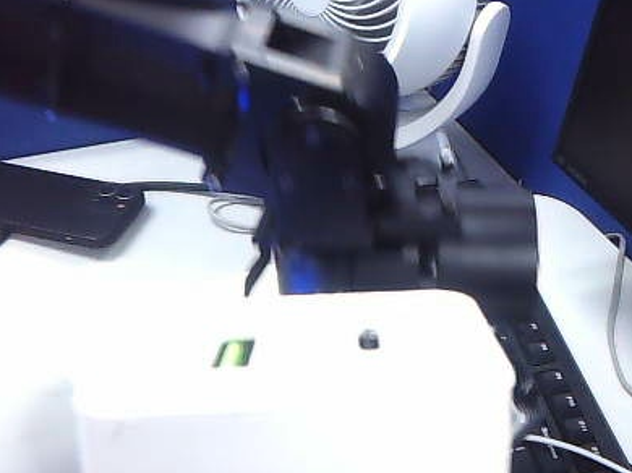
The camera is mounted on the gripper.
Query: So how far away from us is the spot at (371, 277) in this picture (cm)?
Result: 30.7 cm
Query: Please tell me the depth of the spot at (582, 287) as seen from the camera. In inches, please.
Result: 24.6 in
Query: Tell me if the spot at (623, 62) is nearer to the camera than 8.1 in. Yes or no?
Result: No
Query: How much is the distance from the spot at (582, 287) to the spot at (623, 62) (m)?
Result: 0.245 m
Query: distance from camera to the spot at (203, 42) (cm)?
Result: 25.9 cm
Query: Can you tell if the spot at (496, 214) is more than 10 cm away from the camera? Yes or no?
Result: Yes
